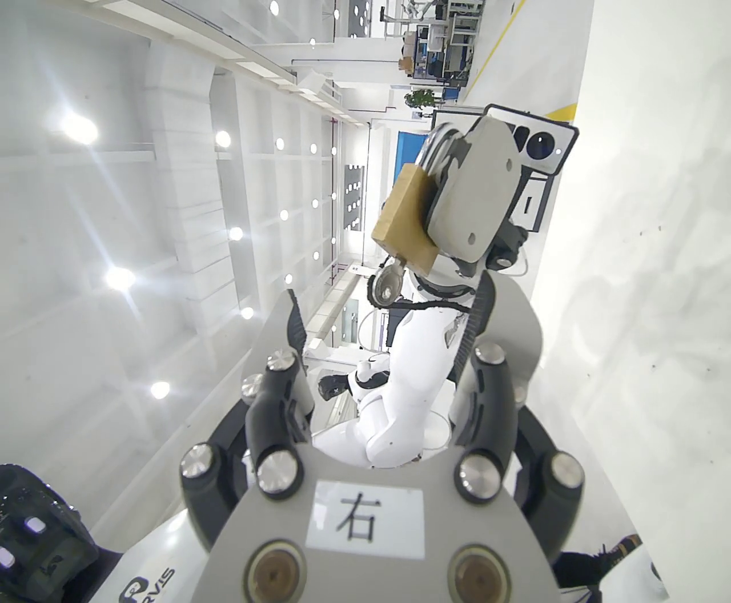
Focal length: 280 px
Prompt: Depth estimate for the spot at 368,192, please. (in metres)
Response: 6.41

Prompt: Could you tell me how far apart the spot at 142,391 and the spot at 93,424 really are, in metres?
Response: 0.56

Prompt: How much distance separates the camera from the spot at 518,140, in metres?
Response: 0.19

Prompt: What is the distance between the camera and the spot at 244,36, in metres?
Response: 3.76

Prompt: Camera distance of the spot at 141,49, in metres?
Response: 2.64

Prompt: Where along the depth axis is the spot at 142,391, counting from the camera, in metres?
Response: 3.02

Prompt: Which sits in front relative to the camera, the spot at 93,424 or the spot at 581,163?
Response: spot at 581,163

